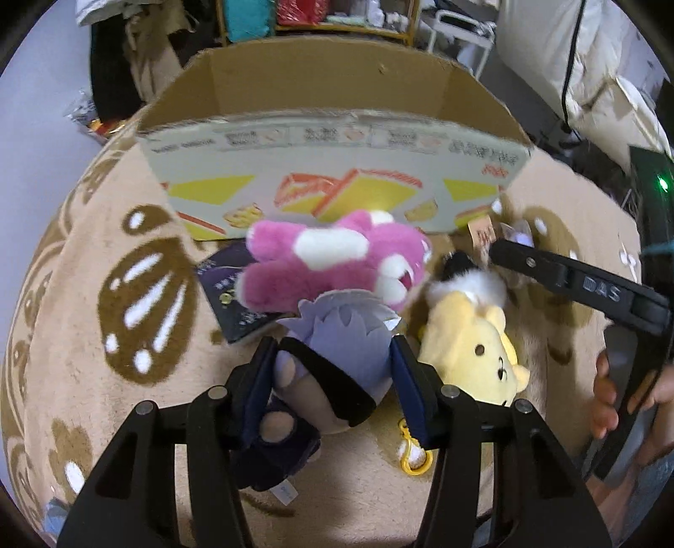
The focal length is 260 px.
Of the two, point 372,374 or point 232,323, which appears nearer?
point 372,374

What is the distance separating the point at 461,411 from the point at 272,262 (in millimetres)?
119

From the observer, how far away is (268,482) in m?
0.076

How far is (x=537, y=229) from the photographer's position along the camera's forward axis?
0.232 meters

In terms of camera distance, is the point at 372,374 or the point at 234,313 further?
the point at 234,313

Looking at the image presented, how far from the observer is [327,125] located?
107 mm

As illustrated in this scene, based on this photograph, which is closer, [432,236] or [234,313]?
[234,313]

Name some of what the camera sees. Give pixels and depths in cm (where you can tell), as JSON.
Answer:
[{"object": "open cardboard box", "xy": [337, 168], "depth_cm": 13.6}, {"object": "yellow plush bear", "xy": [472, 350], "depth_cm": 12.6}, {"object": "dark booklet", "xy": [236, 295]}, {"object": "purple-haired plush doll", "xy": [337, 337], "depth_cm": 9.9}, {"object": "pink plush bear", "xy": [332, 265], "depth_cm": 14.5}]

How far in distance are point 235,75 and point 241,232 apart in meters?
0.157

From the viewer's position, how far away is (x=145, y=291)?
6.74 inches

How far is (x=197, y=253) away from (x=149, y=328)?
0.239ft

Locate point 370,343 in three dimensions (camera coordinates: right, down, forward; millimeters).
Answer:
(15, 28, 102)

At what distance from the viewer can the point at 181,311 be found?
172 millimetres

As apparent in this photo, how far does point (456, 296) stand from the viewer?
14.4 cm

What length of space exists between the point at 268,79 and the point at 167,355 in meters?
0.255

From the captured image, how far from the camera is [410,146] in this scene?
122 millimetres

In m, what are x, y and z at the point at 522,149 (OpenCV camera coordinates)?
(0.119, -0.079, 0.117)

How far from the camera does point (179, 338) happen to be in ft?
0.537
